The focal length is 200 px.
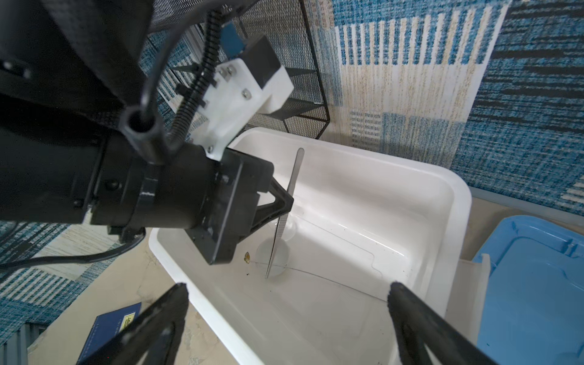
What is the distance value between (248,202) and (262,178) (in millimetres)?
17

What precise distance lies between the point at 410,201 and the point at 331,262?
16.8 cm

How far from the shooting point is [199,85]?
13.4 centimetres

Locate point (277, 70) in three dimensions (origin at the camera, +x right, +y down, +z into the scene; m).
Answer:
(-0.008, -0.079, 0.159)

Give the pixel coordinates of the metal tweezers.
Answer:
(295, 170)

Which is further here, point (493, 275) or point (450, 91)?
point (450, 91)

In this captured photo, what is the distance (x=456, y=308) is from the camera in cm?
14.9

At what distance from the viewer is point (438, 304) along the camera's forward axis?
5.80 inches

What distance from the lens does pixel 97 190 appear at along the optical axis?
9.6 centimetres

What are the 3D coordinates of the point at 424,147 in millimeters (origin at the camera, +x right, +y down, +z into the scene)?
(260, -59, 394)

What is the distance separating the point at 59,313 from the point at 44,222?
726 mm

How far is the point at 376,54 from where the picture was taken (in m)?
0.34

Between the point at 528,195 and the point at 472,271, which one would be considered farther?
the point at 528,195

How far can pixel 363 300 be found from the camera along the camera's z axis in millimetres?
307

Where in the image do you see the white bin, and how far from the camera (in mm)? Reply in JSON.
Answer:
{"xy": [411, 170], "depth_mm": 221}

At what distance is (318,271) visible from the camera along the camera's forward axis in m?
0.35

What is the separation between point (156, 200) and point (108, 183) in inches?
0.87

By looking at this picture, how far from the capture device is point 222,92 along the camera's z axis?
0.472 ft

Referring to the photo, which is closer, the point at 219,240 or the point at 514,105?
the point at 219,240
